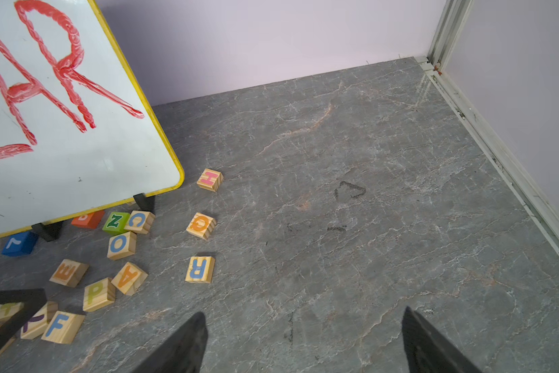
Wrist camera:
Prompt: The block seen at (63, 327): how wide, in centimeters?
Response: 3.3 cm.

